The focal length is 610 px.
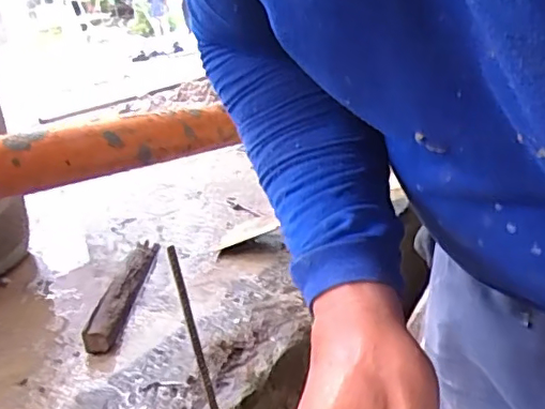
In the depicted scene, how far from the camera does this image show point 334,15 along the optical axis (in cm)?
25.6

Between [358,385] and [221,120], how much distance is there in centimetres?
83.3

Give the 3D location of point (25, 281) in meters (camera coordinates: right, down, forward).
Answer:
(-0.532, 0.165, 1.297)

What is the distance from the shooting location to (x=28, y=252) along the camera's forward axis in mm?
1421

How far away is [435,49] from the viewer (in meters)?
0.248

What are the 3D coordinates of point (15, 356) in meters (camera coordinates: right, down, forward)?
(-0.425, 0.250, 0.997)

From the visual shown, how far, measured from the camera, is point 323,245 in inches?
13.71

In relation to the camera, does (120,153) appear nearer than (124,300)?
Yes

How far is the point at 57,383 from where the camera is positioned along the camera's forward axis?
89.7 cm

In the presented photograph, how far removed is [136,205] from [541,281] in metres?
1.442

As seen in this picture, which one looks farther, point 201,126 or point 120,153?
point 201,126

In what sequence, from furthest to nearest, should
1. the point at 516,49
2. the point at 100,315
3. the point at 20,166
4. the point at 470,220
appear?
1. the point at 100,315
2. the point at 20,166
3. the point at 470,220
4. the point at 516,49

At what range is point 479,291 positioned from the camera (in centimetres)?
53.9

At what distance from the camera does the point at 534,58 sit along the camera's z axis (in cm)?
18.3

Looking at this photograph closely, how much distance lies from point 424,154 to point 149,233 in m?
1.222

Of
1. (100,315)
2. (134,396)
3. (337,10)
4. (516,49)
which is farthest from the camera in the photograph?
(100,315)

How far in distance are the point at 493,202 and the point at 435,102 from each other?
9.5 centimetres

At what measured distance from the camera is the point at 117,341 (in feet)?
3.278

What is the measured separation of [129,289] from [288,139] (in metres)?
0.809

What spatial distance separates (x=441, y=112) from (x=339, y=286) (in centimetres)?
11.7

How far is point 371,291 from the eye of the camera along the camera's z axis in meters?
0.329

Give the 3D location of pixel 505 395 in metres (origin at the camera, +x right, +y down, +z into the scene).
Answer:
(0.198, 0.162, 0.523)

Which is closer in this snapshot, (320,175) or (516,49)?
(516,49)
